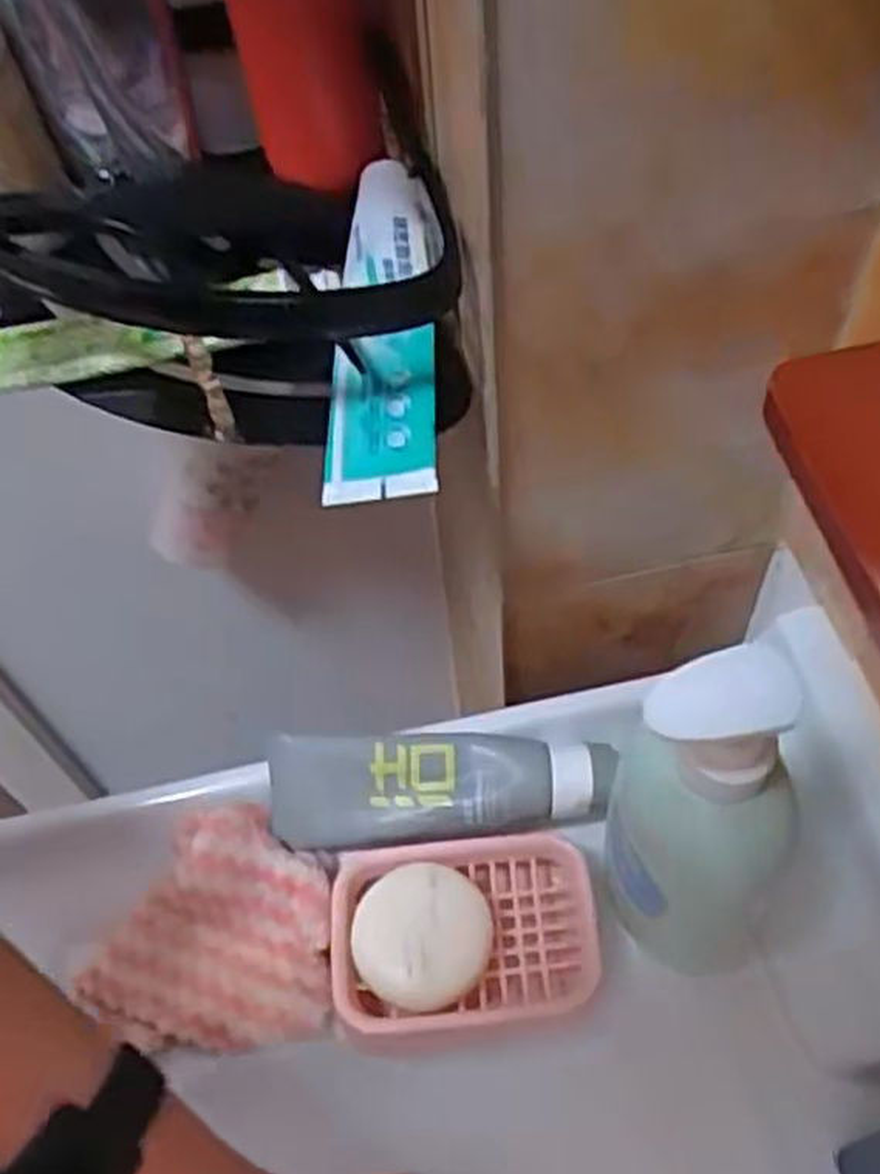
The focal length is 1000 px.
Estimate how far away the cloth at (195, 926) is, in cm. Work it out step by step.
Opposite edges: (72, 985), (330, 985)
True size ~ 12.1 cm
Size in pixels = 330 - 72 = 258 px
Depth = focal length * true size / size in pixels = 1000 * 12.1 / 258 = 46.9 cm
